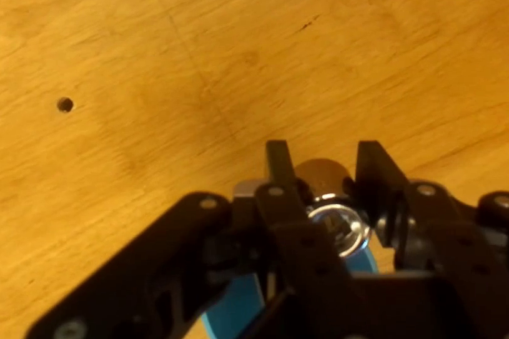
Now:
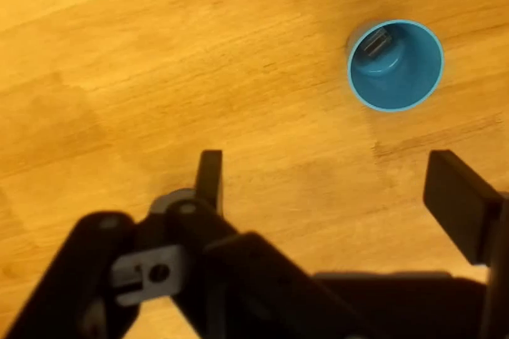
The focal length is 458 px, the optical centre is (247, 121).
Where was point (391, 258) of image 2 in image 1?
out of view
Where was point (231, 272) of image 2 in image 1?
on the gripper
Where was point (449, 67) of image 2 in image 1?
hidden
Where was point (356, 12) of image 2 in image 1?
[232, 172]
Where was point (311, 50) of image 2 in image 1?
hidden
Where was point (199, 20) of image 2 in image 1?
out of view
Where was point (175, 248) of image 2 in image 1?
on the gripper
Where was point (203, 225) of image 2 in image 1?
on the gripper
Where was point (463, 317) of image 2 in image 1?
on the gripper
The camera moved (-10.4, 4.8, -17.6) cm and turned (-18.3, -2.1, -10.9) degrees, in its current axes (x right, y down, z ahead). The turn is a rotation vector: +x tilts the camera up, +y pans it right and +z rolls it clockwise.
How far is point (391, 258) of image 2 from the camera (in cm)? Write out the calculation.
In image 1: out of view, so can't triangulate
Depth ≈ 54.8 cm
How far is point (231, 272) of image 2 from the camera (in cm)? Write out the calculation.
In image 1: it moves with the camera, so can't triangulate
Depth ≈ 8.8 cm
